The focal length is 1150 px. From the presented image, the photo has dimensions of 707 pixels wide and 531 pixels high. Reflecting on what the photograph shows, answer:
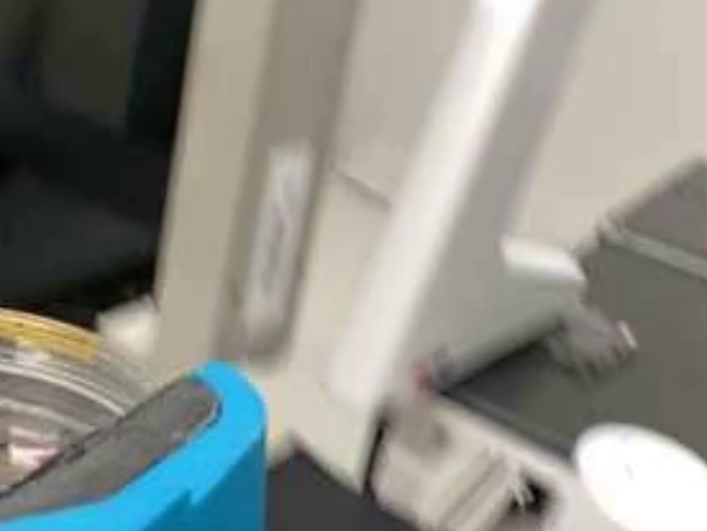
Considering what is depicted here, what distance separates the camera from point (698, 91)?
93.7 centimetres

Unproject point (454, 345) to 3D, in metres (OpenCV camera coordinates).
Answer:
(0.033, 0.026, 0.376)

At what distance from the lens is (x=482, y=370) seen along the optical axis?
40.9 centimetres

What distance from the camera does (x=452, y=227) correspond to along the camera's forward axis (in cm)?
33.1

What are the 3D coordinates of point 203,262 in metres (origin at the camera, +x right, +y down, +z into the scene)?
(-0.041, -0.001, 0.318)

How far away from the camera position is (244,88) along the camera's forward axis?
0.981 feet

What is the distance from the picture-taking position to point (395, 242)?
334 mm

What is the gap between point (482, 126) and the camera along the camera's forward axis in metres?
0.325

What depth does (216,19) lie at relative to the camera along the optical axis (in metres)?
0.298

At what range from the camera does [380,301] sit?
13.16 inches

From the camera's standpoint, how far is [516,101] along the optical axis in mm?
334

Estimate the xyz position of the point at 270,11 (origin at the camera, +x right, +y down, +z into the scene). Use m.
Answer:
(-0.021, -0.064, 0.290)
